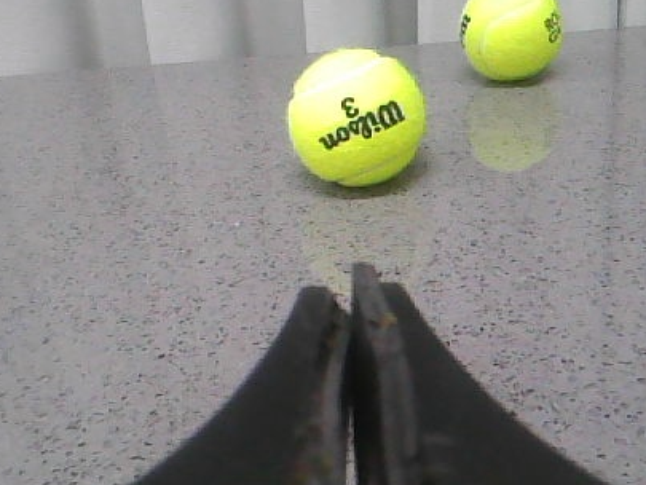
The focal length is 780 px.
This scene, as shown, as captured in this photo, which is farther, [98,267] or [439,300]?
[98,267]

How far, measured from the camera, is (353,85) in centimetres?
37.0

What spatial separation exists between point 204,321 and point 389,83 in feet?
0.482

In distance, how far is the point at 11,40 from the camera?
0.682 m

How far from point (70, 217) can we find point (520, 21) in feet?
0.978

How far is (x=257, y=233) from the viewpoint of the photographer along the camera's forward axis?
1.210 ft

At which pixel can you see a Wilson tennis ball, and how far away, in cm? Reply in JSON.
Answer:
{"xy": [356, 117], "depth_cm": 36.8}

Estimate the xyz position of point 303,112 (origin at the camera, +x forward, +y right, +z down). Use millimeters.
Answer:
(380, -10, -64)

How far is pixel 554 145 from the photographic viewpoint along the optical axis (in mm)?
422

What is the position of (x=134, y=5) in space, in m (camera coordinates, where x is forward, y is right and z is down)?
(0.664, -0.163, -0.204)

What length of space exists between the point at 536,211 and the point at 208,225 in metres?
0.157

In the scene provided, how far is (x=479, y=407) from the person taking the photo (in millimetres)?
85

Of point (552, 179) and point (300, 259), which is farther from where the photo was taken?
point (552, 179)

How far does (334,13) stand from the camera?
25.26 inches

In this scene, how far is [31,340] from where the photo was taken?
12.27 inches

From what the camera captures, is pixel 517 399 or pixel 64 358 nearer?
pixel 517 399

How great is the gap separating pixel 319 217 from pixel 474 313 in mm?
111

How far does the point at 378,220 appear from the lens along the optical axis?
365mm
